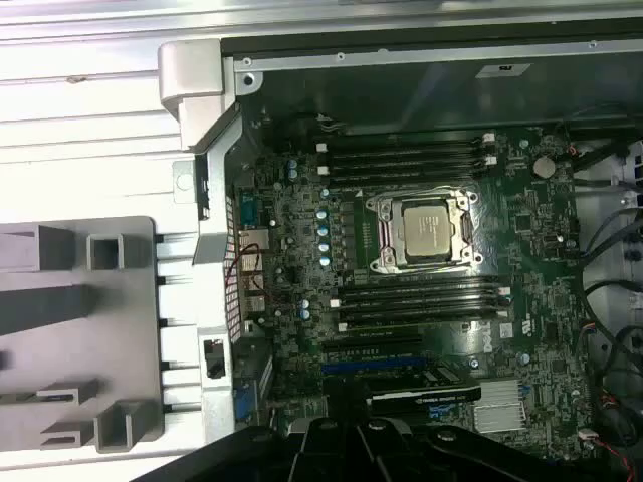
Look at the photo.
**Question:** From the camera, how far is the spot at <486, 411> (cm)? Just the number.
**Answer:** 34.7

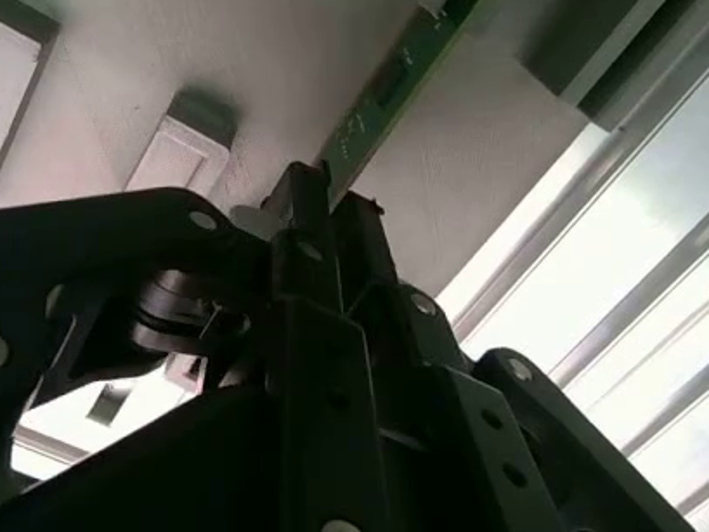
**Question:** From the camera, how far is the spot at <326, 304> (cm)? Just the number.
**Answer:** 11.0

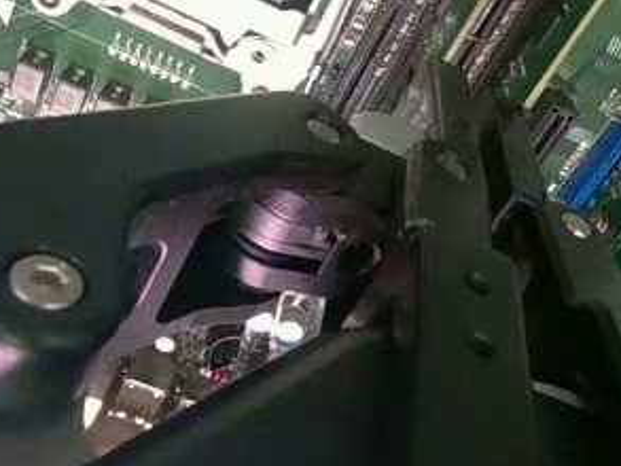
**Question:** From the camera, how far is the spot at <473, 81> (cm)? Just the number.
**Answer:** 20.6

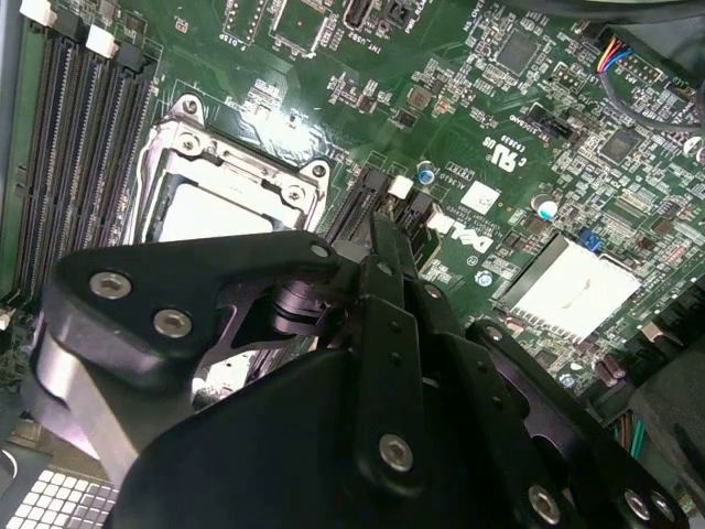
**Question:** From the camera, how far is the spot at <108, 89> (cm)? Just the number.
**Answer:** 16.4

